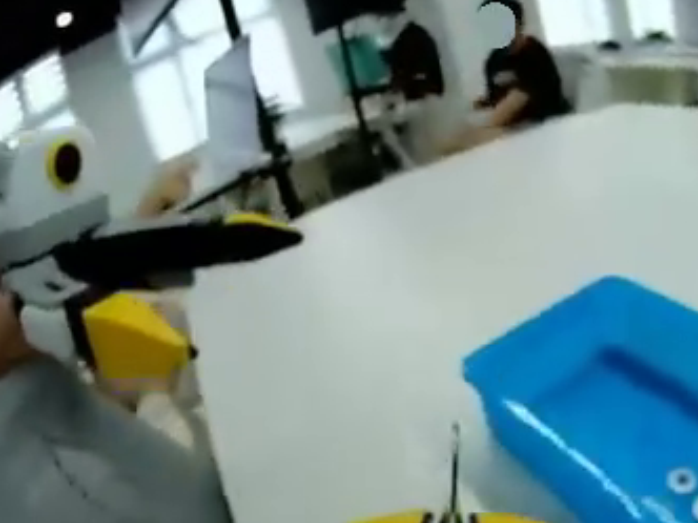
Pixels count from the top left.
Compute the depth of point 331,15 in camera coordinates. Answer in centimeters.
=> 170.7cm.
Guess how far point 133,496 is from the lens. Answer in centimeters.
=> 22.7cm.
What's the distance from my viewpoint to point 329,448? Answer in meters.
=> 0.274m.
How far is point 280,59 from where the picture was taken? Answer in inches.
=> 147.3in.
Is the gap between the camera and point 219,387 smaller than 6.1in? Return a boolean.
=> False
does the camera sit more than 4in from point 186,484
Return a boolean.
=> True
